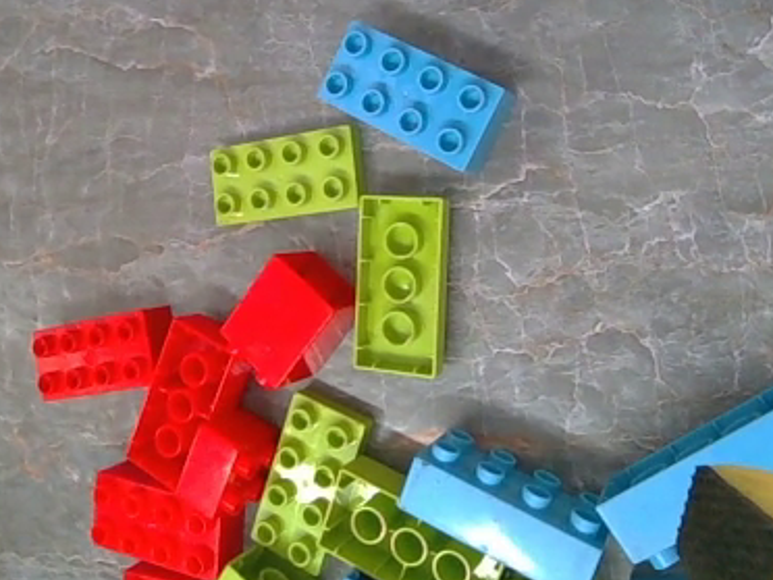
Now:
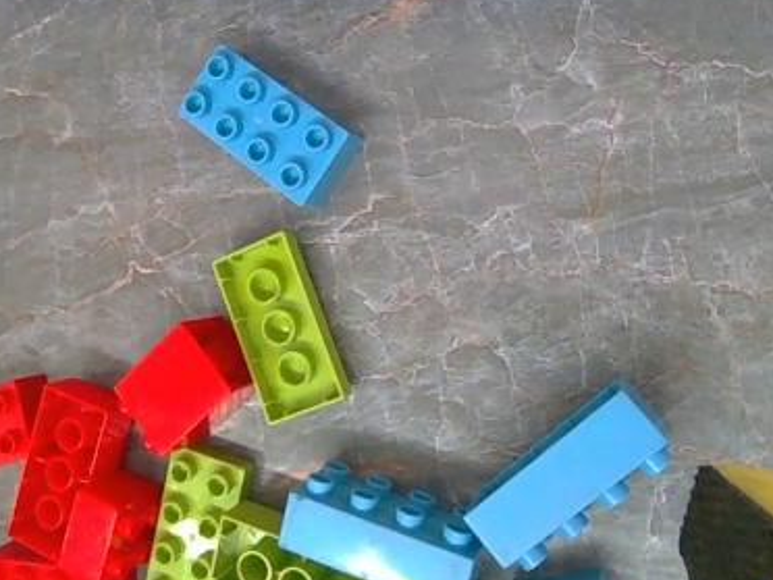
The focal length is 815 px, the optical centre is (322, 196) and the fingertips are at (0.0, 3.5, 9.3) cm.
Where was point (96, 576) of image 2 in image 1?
[210, 508]
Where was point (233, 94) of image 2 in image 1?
[376, 68]
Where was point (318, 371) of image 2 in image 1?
[422, 333]
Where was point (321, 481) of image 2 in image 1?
[446, 449]
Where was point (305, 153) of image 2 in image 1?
[462, 117]
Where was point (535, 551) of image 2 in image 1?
[668, 552]
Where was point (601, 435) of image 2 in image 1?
[758, 445]
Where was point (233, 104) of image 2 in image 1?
[378, 79]
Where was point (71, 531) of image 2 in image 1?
[191, 462]
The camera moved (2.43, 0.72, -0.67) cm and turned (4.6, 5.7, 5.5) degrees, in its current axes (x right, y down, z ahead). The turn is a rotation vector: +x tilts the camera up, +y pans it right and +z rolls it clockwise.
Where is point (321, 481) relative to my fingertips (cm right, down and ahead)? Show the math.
Same point in image 1: (446, 449)
Lens distortion: small
Corrected for the turn = (446, 449) rotated by (-4.6, -5.7, -5.5) degrees = (394, 510)
Parallax in x = 394 − 321 = 73 px
Pixels from centre = 394 − 322 = 72 px
Depth = (focal length × move right − pixels from centre × move ahead) ÷ parallax = (815 × 2.43 − 72 × (-0.67)) ÷ 73 = (1980.45 − (-48.24)) ÷ 73 = 2028.69 ÷ 73 = 27.8 cm
Right of the camera = (x − centre x) × depth ÷ focal length = (321 − 322) × 27.8 ÷ 815 = 0.0 cm
Down from the camera = (y − centre y) × depth ÷ focal length = (481 − 196) × 27.8 ÷ 815 = 9.7 cm
Offset = (right, down, depth) − fingertips = (0.0, 9.7, 27.8) − (0.0, 3.5, 9.3) = (0.0, 6.2, 18.5) cm
Between the fingers? no
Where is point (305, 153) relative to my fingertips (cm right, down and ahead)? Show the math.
Same point in image 1: (462, 117)
Lens distortion: small
Corrected for the turn = (462, 117) rotated by (-4.6, -5.7, -5.5) degrees = (374, 174)
Parallax in x = 374 − 305 = 69 px
Pixels from centre = 374 − 322 = 52 px
Depth = (focal length × move right − pixels from centre × move ahead) ÷ parallax = (815 × 2.43 − 52 × (-0.67)) ÷ 69 = (1980.45 − (-34.84)) ÷ 69 = 2015.29 ÷ 69 = 29.2 cm
Right of the camera = (x − centre x) × depth ÷ focal length = (305 − 322) × 29.2 ÷ 815 = -0.6 cm
Down from the camera = (y − centre y) × depth ÷ focal length = (153 − 196) × 29.2 ÷ 815 = -1.5 cm
Offset = (right, down, depth) − fingertips = (-0.6, -1.5, 29.2) − (0.0, 3.5, 9.3) = (-0.6, -5.0, 19.9) cm
Between the fingers? no
